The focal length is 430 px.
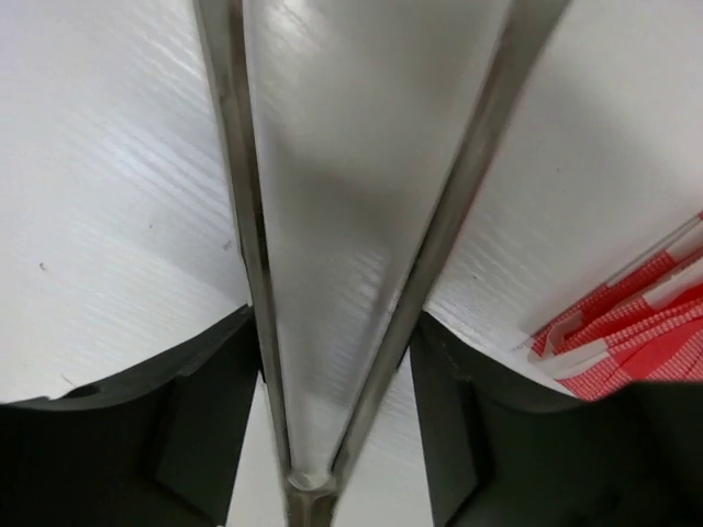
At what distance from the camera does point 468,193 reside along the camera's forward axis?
0.123 m

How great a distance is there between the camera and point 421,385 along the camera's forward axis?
12.1 cm

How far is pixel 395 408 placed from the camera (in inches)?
6.83

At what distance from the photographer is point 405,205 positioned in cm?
12.6

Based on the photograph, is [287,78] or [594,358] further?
[594,358]

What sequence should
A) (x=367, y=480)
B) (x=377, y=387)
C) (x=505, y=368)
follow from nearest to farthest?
(x=505, y=368) < (x=377, y=387) < (x=367, y=480)

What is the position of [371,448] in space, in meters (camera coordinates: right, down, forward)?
(0.009, 0.079, 0.188)

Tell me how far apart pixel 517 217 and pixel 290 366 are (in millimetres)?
95

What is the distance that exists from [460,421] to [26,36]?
13.2cm

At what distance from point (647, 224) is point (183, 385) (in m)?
0.132

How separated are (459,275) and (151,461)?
0.100m

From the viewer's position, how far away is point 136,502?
0.071m

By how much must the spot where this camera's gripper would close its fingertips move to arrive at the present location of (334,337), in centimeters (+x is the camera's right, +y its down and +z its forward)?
(0.0, 0.8, 0.4)

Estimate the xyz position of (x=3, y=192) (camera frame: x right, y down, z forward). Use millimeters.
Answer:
(-103, -22, 127)

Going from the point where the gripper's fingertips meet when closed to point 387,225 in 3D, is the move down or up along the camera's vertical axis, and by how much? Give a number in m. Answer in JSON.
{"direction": "up", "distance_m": 0.029}

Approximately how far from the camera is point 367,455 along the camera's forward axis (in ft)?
0.626

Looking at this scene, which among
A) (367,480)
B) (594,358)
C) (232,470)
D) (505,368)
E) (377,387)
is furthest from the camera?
(367,480)

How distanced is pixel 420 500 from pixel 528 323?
116 millimetres

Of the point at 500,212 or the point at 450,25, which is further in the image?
the point at 500,212

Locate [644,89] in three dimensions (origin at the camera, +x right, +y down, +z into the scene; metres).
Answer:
(0.073, -0.044, 0.106)

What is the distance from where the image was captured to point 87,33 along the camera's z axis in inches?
4.08

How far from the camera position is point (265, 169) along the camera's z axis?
121mm

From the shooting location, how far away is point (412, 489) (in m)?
0.204

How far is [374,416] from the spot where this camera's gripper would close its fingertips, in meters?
0.054

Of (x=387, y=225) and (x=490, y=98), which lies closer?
(x=490, y=98)

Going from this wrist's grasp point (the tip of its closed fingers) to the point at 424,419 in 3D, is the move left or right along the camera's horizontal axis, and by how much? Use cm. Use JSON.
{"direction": "right", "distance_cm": 2.6}

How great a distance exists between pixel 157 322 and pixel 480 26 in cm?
13.5
